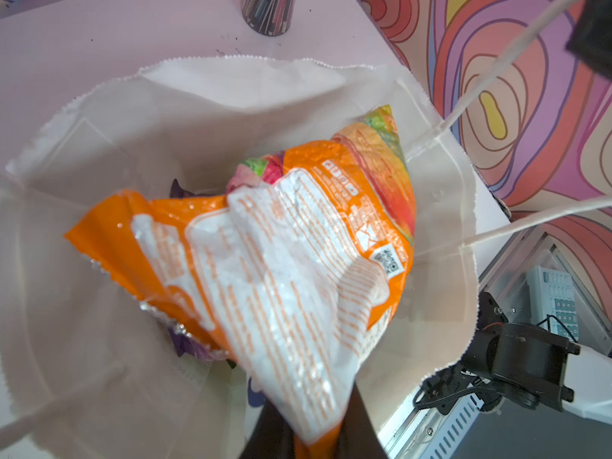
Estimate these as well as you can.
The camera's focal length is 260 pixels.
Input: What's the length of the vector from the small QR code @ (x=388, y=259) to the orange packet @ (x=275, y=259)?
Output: 0.052 m
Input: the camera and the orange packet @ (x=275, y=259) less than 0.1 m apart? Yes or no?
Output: yes
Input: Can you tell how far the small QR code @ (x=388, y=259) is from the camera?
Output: 0.100 m
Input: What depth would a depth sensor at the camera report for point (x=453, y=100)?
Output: 0.526 m
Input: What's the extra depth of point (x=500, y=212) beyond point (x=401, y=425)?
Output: 0.134 m
